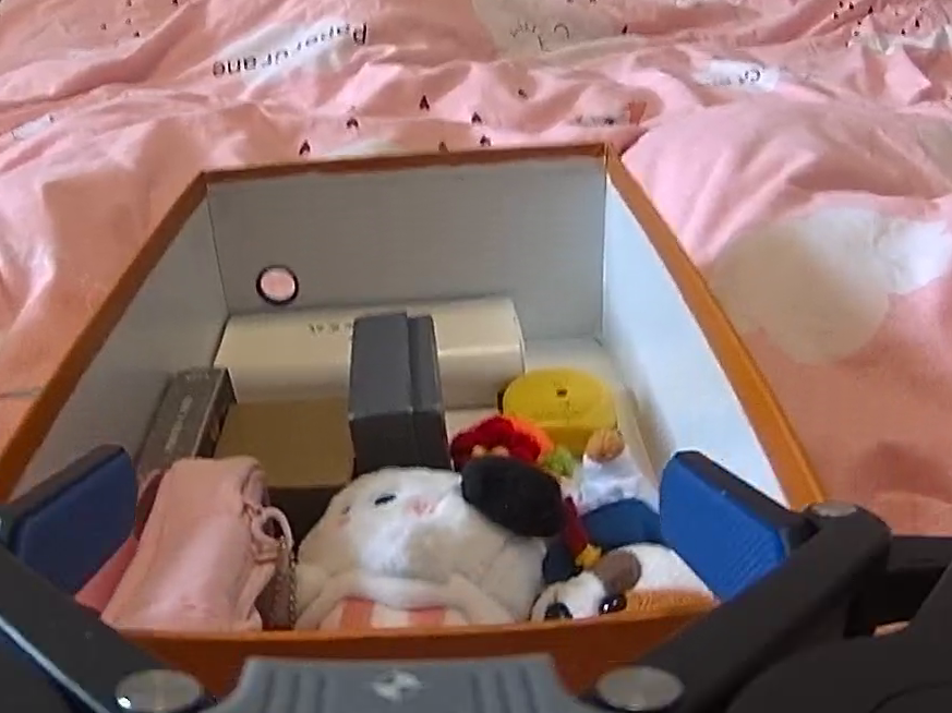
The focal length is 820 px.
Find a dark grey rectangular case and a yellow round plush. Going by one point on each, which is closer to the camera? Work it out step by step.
Dark grey rectangular case: at (400, 400), depth ~ 28.8 cm
Yellow round plush: at (558, 406), depth ~ 36.6 cm
Depths: 28.8 < 36.6
Answer: dark grey rectangular case
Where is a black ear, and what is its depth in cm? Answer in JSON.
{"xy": [514, 497], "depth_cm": 23.6}
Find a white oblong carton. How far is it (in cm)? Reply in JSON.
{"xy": [297, 340], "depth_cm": 41.8}
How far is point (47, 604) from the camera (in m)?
0.068
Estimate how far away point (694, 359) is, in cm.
27.6
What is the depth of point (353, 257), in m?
0.432
